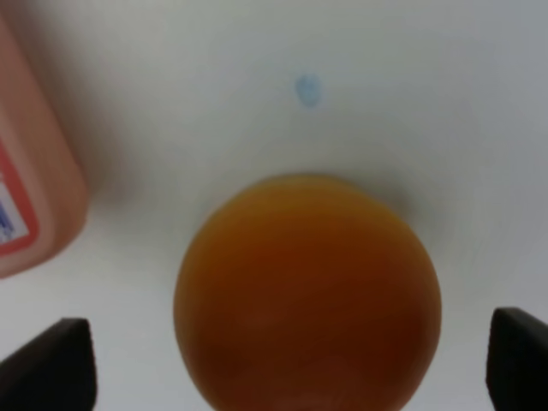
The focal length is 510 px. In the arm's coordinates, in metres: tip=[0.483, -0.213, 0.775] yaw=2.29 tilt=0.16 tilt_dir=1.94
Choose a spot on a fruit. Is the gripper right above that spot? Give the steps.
Fruit: at (309, 291)
Where the gripper would land: (294, 341)
Gap right in the image ≈ 0.003 m
Gap up in the image ≈ 0.012 m
Image right, in the arm's axes = (cos(yaw), sin(yaw)) = (cos(2.29), sin(2.29)) = (-0.659, 0.752)
Image up, in the arm's axes = (-sin(yaw), cos(yaw)) = (-0.752, -0.659)
Move = gap right × image right + gap up × image up = 0.003 × (-0.659, 0.752) + 0.012 × (-0.752, -0.659) = (-0.011, -0.006) m
New position = tip + move = (0.483, -0.213) + (-0.011, -0.006) = (0.472, -0.219) m
Length of the move = √((-0.011)² + (-0.006)²) = 0.013 m
Lined up (within 0.02 m)? 0.013 < 0.02, so yes
